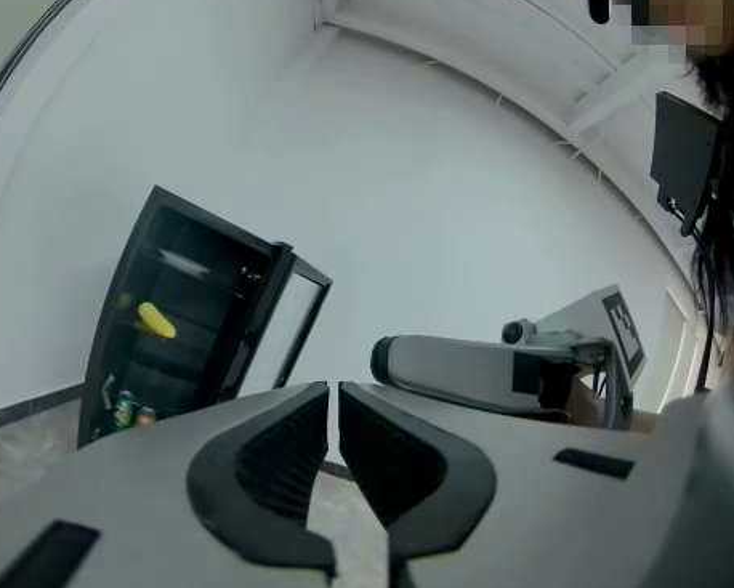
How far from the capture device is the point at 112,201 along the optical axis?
1.830 feet

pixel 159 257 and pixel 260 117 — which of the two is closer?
pixel 159 257

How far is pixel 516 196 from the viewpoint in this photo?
1366 mm

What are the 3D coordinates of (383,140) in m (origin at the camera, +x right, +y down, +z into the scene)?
(0.117, -0.886, 1.237)

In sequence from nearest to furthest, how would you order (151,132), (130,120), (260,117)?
(130,120)
(151,132)
(260,117)

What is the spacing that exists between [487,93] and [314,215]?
1.57 metres

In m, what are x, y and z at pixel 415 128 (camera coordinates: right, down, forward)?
(0.322, -0.989, 1.266)

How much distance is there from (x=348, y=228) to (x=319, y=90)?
0.94m

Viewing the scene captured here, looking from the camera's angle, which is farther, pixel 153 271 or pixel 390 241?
pixel 390 241

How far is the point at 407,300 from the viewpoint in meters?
1.28

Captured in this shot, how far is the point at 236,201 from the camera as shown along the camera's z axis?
111.0 centimetres

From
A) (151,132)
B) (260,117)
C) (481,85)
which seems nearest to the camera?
(151,132)

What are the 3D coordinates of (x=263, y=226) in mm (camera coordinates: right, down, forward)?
(-536, -345, 1149)

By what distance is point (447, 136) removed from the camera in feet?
4.25

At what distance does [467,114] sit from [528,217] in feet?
2.58

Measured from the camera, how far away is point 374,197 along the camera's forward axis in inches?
48.69

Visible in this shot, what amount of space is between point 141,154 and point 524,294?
6.688 ft

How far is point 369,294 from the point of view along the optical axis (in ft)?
4.11

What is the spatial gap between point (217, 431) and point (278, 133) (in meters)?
1.51

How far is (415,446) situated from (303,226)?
123.2cm

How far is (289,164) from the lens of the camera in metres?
1.16

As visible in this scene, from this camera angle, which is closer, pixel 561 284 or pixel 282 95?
pixel 282 95

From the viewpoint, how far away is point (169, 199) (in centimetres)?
43.3
